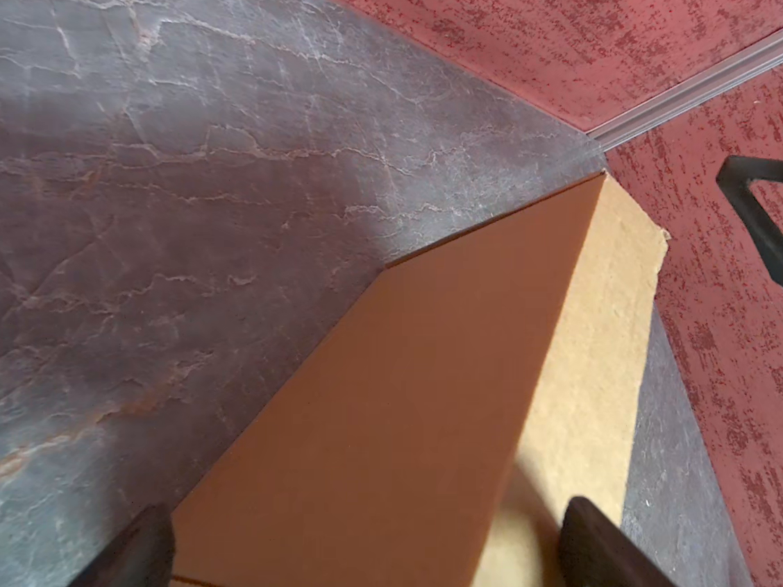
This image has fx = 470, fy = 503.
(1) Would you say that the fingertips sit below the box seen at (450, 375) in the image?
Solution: Yes
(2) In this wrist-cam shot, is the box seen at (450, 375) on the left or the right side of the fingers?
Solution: Right
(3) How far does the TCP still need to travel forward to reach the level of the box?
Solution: Around 5.1 centimeters
